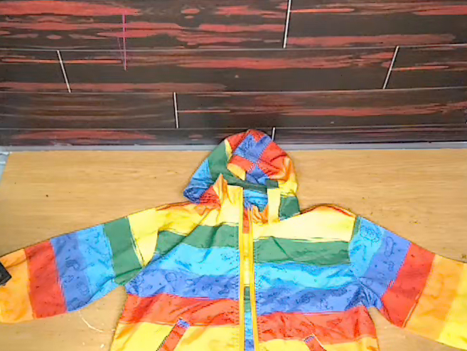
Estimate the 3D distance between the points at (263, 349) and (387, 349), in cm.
22.2
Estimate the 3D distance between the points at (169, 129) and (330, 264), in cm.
48.0
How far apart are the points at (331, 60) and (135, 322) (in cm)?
64.2
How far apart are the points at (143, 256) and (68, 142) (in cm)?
40.3
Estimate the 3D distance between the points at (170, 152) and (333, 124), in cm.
38.3
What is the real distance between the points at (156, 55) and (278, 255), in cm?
47.0
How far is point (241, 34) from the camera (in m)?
1.011
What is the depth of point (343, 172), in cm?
117.8
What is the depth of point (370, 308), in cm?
95.6
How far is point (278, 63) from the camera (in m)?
1.058
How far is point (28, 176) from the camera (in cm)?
118.0
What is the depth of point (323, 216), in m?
1.065
